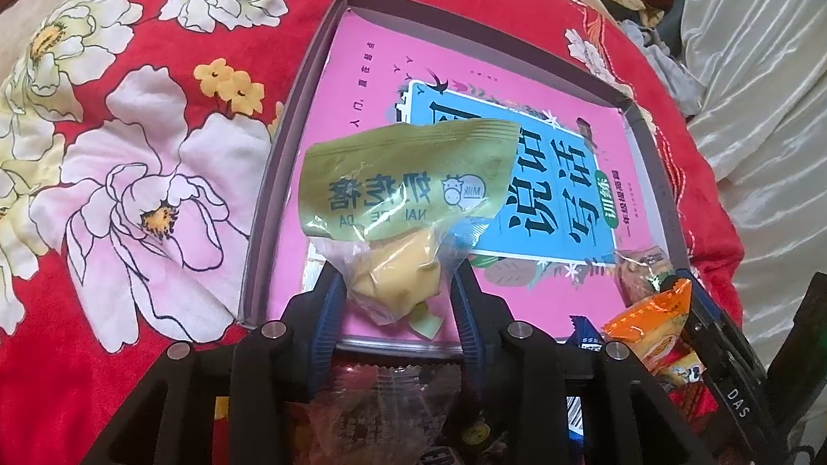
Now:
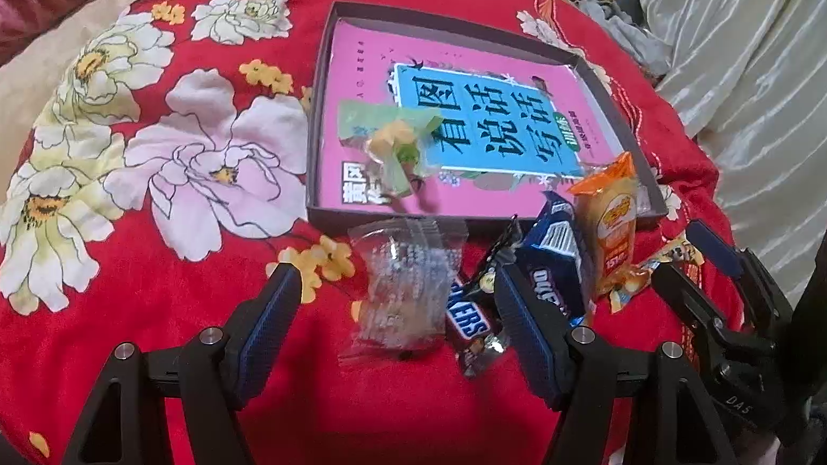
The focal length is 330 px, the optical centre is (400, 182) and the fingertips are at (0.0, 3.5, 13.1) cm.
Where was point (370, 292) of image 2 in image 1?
[311, 460]
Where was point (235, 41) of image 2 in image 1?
[204, 28]
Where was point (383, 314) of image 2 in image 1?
out of view
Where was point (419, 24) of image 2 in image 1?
[449, 30]
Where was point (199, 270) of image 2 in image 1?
[112, 363]
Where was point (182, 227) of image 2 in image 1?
[94, 301]
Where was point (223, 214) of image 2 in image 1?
[142, 294]
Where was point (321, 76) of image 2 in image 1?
[304, 90]
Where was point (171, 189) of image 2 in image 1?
[88, 241]
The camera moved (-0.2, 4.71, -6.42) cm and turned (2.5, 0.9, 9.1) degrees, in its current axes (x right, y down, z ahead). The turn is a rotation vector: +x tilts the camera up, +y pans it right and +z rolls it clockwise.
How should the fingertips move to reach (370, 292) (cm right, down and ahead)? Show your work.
Same point in image 1: (311, 460)
Lens distortion: too large to triangulate
Depth ≈ 13.7 cm
Right of the camera ≈ -1.3 cm
Down from the camera ≈ 4.8 cm
Offset = (right, down, depth) - fingertips = (-1.3, 4.8, 13.7) - (0.0, 3.5, 13.1) = (-1.3, 1.3, 0.6) cm
Between the fingers? maybe
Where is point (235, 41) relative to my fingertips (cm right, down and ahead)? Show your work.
Same point in image 1: (204, 28)
Lens distortion: too large to triangulate
Depth ≈ 22.5 cm
Right of the camera ≈ -13.3 cm
Down from the camera ≈ -11.4 cm
Offset = (right, down, depth) - fingertips = (-13.3, -11.4, 22.5) - (0.0, 3.5, 13.1) = (-13.3, -14.9, 9.4) cm
Between the fingers? no
